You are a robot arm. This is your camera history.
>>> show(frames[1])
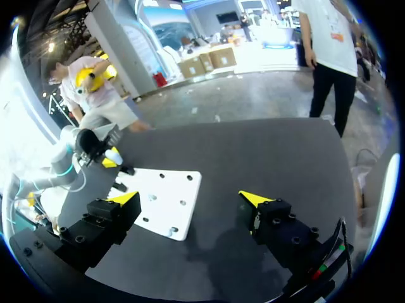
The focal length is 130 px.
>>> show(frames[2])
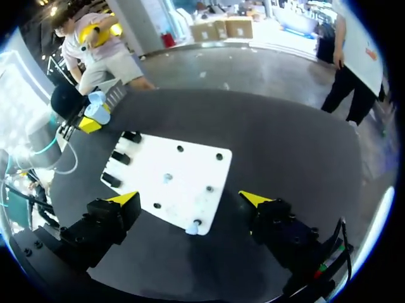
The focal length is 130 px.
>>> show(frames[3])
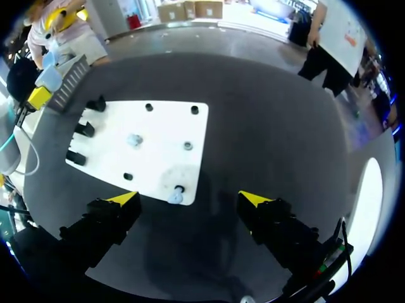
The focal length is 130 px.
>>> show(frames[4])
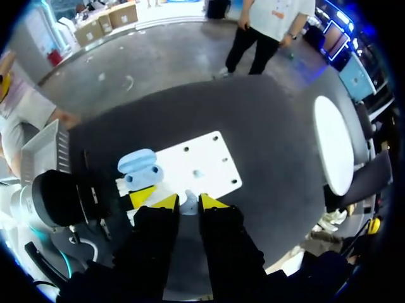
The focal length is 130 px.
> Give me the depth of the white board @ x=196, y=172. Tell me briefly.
Maybe 314 mm.
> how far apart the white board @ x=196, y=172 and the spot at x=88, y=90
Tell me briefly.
Approximately 1760 mm.
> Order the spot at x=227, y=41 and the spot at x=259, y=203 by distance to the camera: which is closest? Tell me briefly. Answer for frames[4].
It's the spot at x=259, y=203.
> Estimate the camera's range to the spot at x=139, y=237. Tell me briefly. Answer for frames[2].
The spot at x=139, y=237 sits about 207 mm away.
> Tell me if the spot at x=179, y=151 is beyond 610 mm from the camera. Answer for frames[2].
No.
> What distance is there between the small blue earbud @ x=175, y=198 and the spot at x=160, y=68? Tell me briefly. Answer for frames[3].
roughly 279 mm
